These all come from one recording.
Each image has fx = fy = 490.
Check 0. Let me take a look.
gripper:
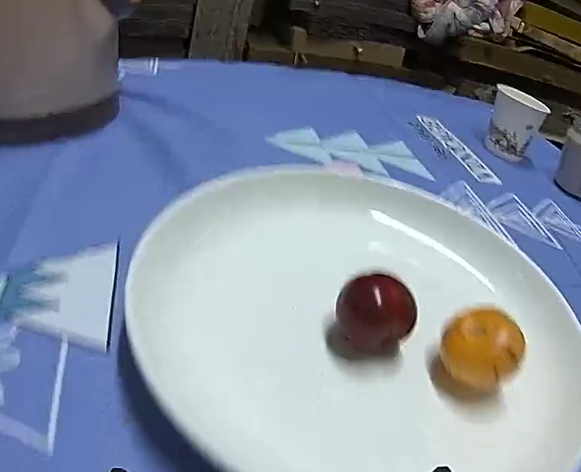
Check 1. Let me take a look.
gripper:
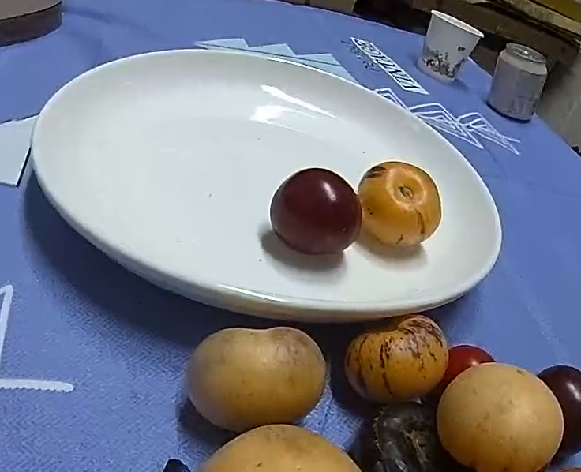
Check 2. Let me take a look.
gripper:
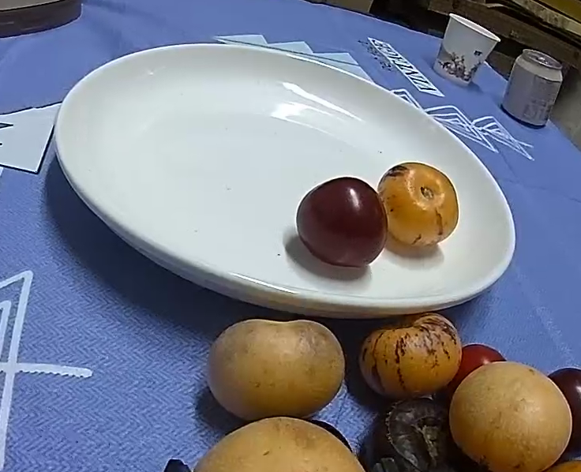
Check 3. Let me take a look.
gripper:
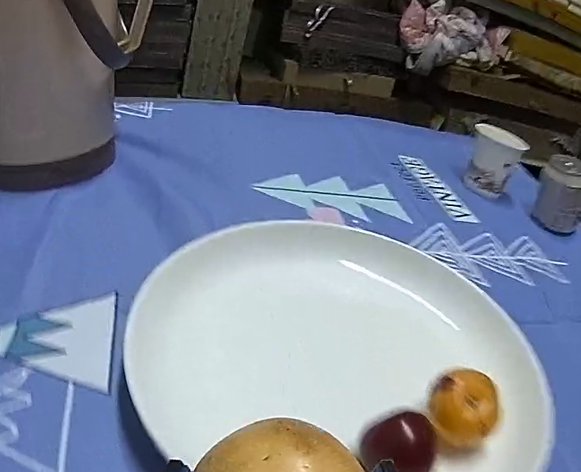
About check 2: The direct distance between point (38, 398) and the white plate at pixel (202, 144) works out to 182mm.
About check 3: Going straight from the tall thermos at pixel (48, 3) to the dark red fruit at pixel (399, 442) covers 434mm.
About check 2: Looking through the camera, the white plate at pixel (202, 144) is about 285mm away.
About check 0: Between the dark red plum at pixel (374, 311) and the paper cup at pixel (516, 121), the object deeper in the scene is the paper cup.
